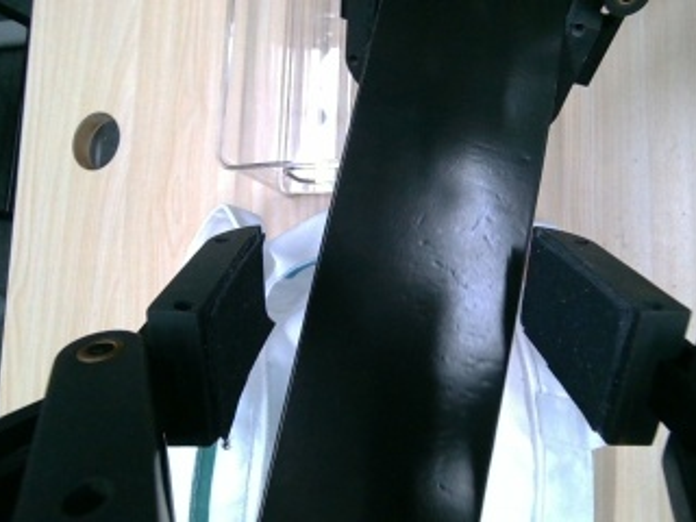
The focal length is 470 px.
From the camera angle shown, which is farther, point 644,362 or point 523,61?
point 523,61

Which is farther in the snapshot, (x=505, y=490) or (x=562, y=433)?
(x=505, y=490)

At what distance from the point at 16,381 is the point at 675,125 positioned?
0.521 metres

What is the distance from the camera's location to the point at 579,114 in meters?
0.282

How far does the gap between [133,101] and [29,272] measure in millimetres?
172

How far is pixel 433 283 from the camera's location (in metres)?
0.113

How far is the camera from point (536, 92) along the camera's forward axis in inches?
4.30

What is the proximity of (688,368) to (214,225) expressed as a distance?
0.940 feet

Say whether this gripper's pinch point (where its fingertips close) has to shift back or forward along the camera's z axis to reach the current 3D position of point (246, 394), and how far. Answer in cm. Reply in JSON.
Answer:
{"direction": "forward", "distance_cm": 13.2}

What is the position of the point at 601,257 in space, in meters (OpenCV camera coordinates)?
(0.048, -0.001, 0.088)

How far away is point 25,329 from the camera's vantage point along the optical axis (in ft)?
1.332

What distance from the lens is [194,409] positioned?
7.9 cm

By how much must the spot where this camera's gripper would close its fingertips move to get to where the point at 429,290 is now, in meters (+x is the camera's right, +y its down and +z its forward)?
(0.006, 0.005, 0.002)

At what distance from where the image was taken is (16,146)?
1.298 m

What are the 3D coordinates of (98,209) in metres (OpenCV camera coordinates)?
(-0.203, -0.042, 0.392)

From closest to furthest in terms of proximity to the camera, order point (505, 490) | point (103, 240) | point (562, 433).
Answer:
point (562, 433) → point (505, 490) → point (103, 240)

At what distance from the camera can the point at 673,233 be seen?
0.261 meters

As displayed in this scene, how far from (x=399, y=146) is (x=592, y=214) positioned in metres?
0.221

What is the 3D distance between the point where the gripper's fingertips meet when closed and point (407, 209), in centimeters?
1.8

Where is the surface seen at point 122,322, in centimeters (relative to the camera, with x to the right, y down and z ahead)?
(-17.6, 4.9, 37.6)

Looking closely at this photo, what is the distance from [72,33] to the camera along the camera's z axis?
0.417 meters

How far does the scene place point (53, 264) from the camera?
40.2 cm

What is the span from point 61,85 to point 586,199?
0.430 m

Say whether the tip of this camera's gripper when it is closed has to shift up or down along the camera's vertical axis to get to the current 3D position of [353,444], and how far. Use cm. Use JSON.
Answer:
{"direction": "down", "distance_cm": 4.1}

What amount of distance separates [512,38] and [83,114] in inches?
16.00

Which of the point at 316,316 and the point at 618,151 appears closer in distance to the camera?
the point at 316,316

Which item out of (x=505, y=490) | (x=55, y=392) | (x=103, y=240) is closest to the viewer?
(x=55, y=392)
